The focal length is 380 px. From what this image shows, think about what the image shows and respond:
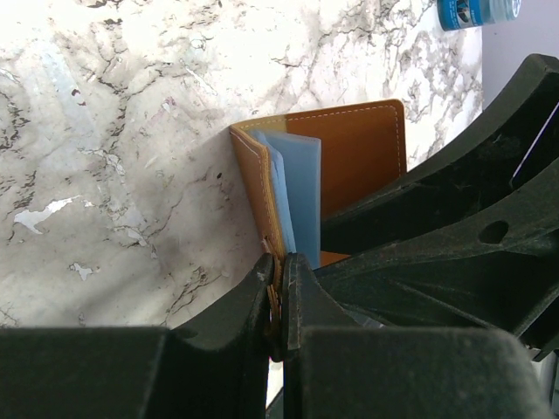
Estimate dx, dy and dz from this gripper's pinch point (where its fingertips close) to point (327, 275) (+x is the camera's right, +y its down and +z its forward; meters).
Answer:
(0.019, 0.006, 0.004)

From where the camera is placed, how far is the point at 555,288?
0.372 ft

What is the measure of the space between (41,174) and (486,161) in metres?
0.17

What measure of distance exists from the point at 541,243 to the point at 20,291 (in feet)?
0.56

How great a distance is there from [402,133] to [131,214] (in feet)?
0.42

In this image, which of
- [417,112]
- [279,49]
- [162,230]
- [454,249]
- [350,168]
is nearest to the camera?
[454,249]

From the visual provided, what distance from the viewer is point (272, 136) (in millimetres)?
149

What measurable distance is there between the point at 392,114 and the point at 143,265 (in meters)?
0.13

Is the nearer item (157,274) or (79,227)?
(79,227)

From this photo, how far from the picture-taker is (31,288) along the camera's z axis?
0.436 feet

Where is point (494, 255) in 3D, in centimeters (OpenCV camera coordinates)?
(7.6, 1.6, 12.8)

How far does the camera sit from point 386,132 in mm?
183

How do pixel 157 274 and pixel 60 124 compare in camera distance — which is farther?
pixel 157 274

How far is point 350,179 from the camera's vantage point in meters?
0.20

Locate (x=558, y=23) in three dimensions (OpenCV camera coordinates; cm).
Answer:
(39.9, -26.6, 51.7)

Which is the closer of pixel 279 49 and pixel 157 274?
pixel 157 274

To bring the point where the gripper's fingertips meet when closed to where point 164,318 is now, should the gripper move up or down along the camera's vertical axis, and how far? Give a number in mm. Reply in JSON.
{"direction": "down", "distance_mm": 30}

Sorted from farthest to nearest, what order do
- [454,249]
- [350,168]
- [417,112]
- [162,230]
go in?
[417,112] > [350,168] > [162,230] > [454,249]

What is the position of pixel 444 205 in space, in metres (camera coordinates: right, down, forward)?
(0.074, -0.002, 0.165)

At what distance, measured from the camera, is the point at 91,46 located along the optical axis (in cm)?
13.9

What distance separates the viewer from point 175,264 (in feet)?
0.58

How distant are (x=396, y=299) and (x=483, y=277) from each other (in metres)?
0.03

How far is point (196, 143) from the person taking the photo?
17.9 cm

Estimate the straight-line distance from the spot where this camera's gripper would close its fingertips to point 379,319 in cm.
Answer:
5.1

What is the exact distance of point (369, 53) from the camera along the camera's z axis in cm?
29.3

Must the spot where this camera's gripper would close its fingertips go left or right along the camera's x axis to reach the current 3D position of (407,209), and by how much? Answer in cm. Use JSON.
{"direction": "right", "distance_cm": 5.7}

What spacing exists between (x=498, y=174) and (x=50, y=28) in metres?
0.17
